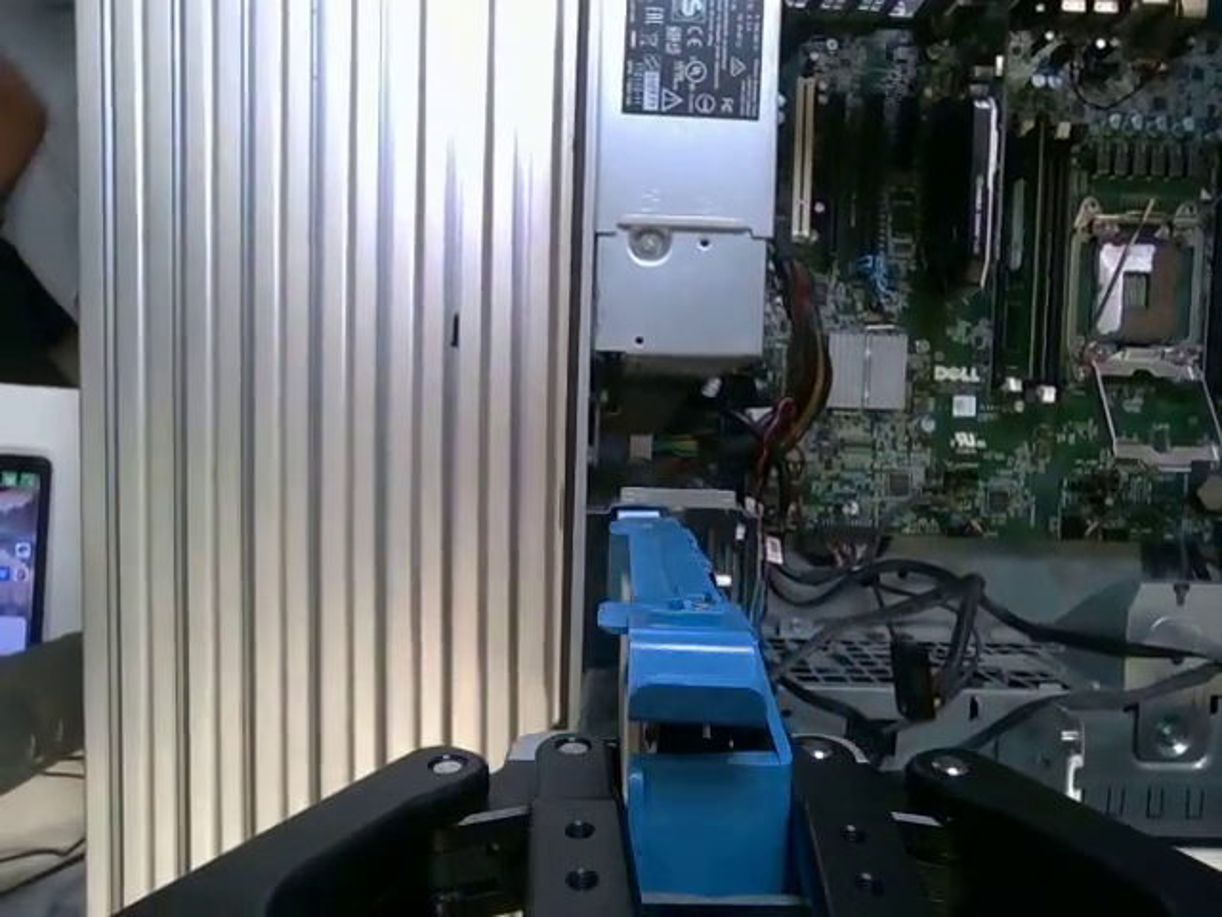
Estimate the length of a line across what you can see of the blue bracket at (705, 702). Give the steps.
True size: about 2.1 cm
Edge pixels: (624, 715), (772, 693)
Apparent size = sqrt((772 - 624)^2 + (715 - 693)^2) = 150 px
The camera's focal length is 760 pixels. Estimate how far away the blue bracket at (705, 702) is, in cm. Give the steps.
Depth = focal length * true size / apparent size = 760 * 2.1 / 150 = 10.6 cm
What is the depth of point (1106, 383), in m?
0.435
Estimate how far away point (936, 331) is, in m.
0.433
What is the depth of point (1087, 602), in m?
0.385
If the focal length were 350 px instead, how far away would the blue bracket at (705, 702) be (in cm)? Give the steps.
Depth = focal length * true size / apparent size = 350 * 2.1 / 150 = 4.9 cm
